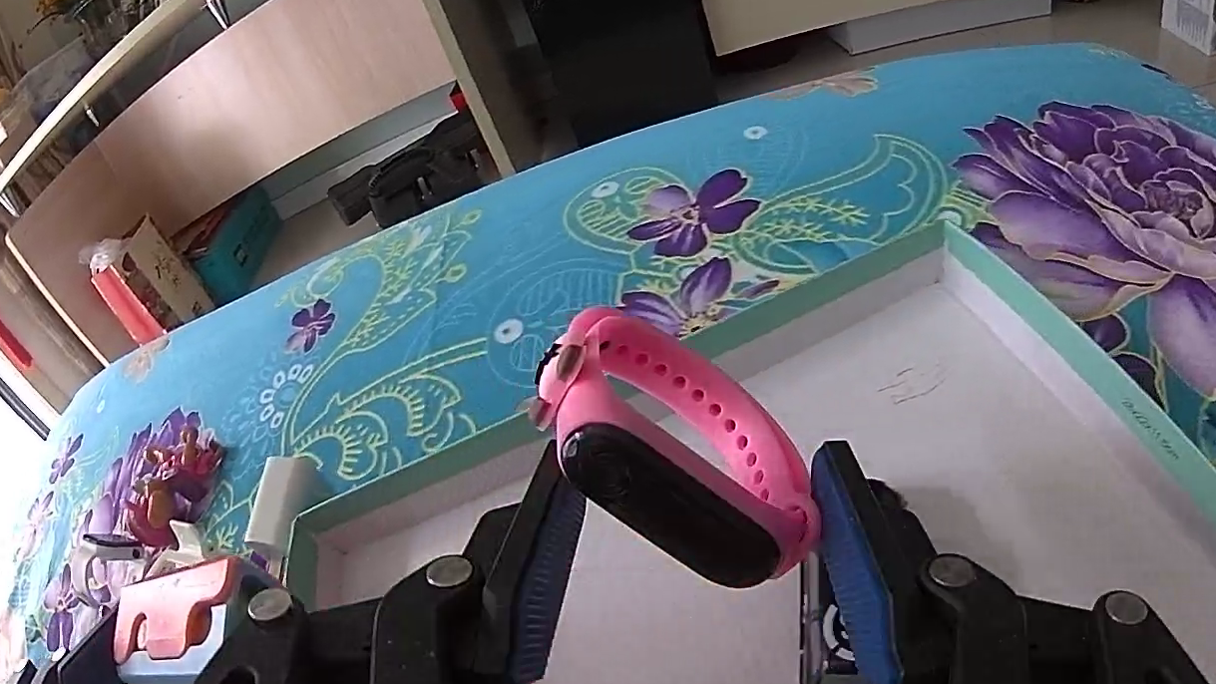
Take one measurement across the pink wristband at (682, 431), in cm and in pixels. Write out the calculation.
Real size ≈ 5.5 cm
Opposite edges: (553, 353), (818, 514)
Apparent size = √((818 − 553)² + (514 − 353)²) = 310 px
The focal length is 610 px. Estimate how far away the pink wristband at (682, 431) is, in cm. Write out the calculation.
Distance from the camera = focal length × real size / apparent size = 610 × 5.5 / 310 = 10.8 cm
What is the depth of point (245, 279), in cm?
134.3
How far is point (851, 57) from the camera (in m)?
1.362
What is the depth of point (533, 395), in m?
0.259
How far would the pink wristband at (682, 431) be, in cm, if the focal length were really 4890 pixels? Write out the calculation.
Distance from the camera = focal length × real size / apparent size = 4890 × 5.5 / 310 = 86.8 cm
